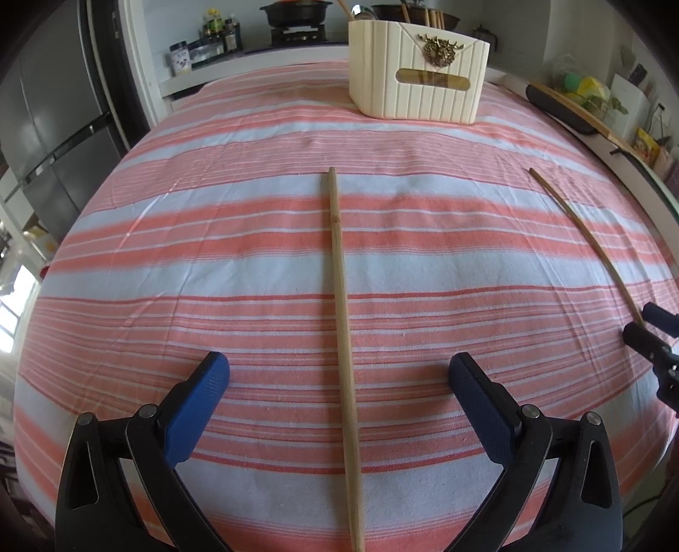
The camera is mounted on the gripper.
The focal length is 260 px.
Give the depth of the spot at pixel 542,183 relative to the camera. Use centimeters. Approximately 20.0 cm
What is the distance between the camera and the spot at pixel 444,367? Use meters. Approximately 0.109 m
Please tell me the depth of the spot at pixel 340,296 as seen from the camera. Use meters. Approximately 0.131 m
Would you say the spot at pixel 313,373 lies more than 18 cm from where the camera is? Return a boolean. False
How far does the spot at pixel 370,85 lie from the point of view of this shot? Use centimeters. Approximately 23.6 cm
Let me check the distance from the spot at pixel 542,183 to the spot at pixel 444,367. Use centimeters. Approximately 24.0 cm
